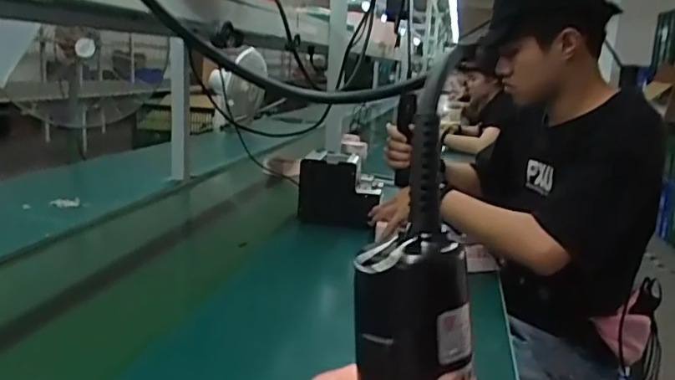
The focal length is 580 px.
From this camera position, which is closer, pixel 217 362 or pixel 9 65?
pixel 9 65

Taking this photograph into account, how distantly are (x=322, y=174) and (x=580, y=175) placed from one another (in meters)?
0.515

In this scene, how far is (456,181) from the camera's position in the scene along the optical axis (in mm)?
1272

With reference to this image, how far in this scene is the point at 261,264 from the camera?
3.669 ft

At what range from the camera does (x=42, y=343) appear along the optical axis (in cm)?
104.2

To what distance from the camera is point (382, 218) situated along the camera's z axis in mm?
1178

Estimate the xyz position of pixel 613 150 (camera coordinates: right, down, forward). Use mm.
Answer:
(489, -70, 1023)

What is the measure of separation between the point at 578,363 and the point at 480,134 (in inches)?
61.13

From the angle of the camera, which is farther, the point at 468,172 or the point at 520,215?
the point at 468,172

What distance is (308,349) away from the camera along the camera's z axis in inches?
46.66

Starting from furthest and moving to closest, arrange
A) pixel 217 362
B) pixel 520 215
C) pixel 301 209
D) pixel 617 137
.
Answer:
pixel 301 209, pixel 217 362, pixel 617 137, pixel 520 215

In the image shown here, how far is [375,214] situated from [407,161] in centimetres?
12.9

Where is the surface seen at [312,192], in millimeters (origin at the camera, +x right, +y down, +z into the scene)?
(-53, 5, 1252)

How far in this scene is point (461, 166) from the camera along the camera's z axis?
1295mm

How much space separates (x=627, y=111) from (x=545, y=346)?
0.462 metres

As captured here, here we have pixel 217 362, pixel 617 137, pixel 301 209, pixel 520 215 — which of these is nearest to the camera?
pixel 520 215

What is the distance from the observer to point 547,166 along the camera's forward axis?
1.098m

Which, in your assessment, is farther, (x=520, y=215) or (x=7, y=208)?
(x=7, y=208)

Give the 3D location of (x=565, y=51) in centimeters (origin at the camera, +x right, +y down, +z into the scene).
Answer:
(39.9, -24.1, 100.8)

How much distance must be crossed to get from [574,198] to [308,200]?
535 mm

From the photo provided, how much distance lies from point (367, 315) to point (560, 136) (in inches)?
37.61

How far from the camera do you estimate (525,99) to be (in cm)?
109.4

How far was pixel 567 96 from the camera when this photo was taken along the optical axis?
1.105 metres
